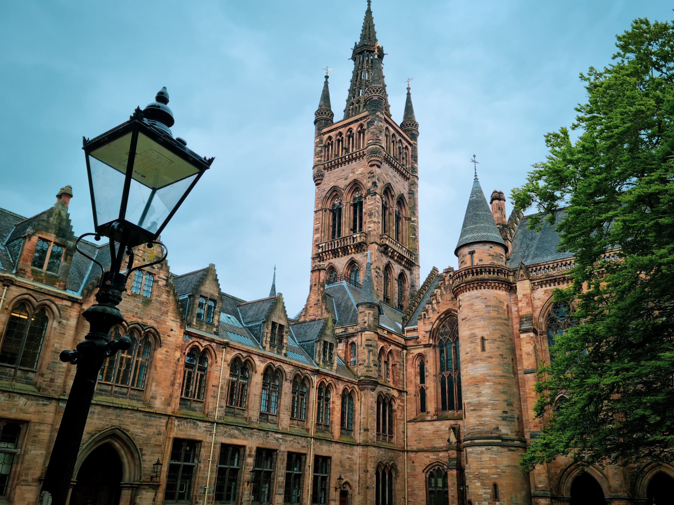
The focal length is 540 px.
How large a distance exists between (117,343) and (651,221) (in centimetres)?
1417

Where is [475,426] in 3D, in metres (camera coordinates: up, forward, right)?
(-9.85, 30.84, 7.84)

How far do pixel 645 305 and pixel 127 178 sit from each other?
54.7 feet

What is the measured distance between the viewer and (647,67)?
59.1ft

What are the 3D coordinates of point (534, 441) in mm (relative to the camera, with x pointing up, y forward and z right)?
(-7104, 20398, 7415)

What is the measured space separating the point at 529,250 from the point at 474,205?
4902 mm

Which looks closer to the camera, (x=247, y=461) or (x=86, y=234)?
(x=86, y=234)

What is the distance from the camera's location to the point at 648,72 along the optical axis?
59.3 ft

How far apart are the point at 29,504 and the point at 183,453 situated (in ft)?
21.5

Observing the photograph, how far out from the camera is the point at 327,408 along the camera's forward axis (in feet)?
106

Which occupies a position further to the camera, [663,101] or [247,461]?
[247,461]

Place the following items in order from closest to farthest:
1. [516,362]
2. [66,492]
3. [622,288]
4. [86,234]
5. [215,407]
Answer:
[66,492] < [86,234] < [622,288] < [215,407] < [516,362]

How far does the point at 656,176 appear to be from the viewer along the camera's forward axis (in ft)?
49.1

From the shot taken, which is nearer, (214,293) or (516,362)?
(214,293)

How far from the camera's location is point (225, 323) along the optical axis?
95.7 ft

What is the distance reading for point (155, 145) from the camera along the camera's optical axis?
5.84m

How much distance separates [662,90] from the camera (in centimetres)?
1712

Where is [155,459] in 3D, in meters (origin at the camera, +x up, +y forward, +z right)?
(-8.34, 22.20, -7.33)

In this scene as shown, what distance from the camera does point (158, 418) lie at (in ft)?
74.9

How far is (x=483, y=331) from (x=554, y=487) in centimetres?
904

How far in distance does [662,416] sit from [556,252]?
19801 mm

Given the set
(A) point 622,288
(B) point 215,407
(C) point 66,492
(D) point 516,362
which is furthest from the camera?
(D) point 516,362

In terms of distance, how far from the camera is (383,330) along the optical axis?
1496 inches
